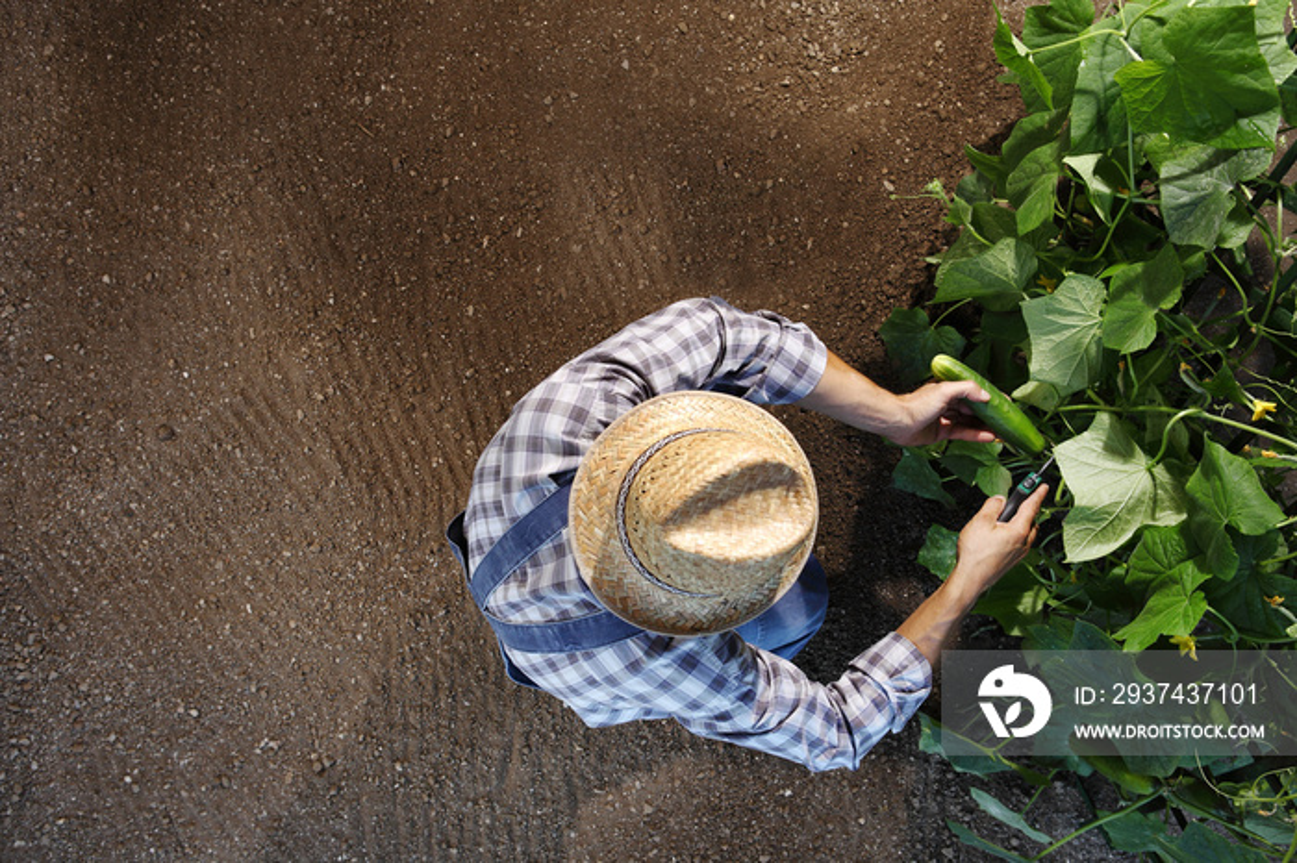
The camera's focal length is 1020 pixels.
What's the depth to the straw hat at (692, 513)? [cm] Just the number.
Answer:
122.5
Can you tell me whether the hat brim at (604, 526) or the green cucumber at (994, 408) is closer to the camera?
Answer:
hat brim
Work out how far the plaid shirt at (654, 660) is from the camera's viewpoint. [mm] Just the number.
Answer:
1455
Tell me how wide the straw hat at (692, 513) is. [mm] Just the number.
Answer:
312
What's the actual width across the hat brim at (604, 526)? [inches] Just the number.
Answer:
12.6
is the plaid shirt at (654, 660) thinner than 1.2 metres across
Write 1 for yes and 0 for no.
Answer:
1
